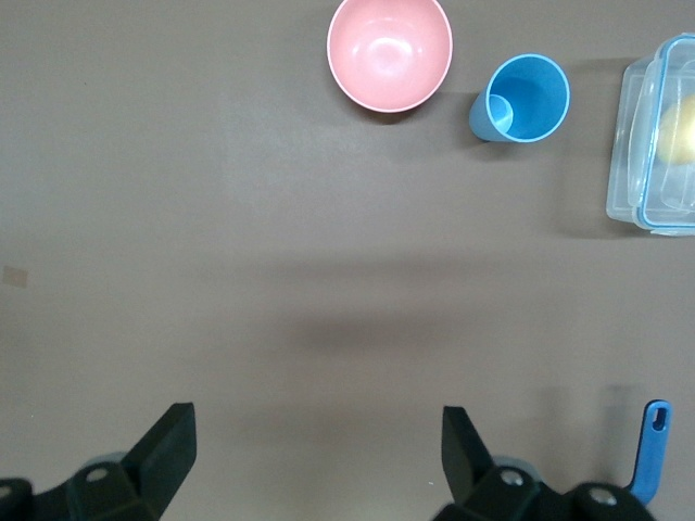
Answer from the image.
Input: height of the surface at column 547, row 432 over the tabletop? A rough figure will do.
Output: About 0.00 meters
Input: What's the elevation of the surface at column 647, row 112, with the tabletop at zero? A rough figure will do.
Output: About 0.06 meters
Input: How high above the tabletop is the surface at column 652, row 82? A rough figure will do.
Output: About 0.06 meters
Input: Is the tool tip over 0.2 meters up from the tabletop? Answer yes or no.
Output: Yes
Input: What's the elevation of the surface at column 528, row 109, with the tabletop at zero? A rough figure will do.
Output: About 0.04 meters
